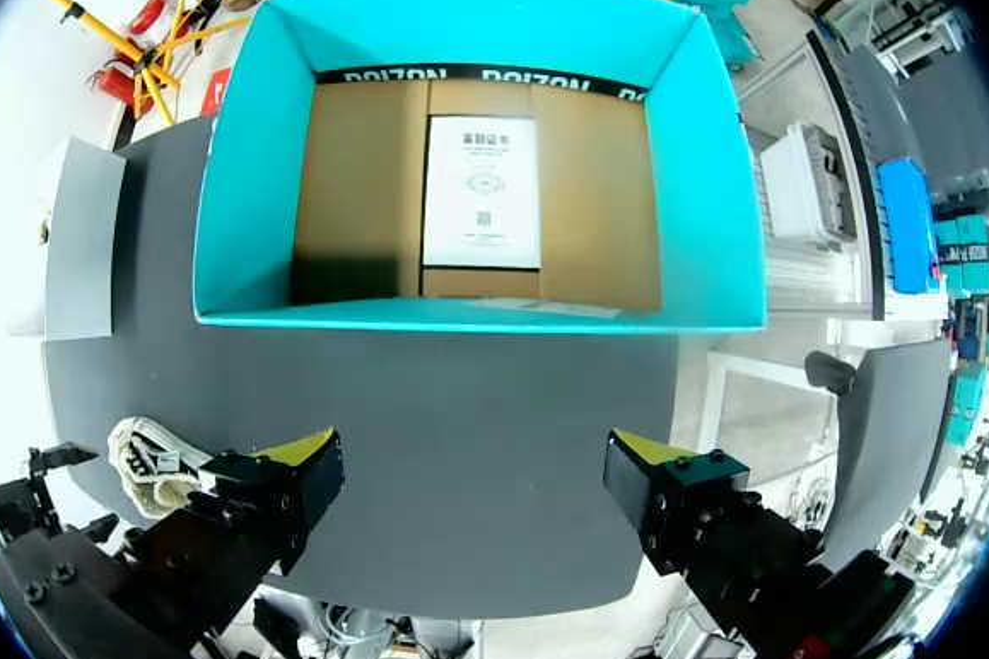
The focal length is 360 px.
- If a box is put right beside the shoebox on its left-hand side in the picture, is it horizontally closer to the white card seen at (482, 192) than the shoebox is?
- no
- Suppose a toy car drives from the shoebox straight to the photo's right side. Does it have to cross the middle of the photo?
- yes
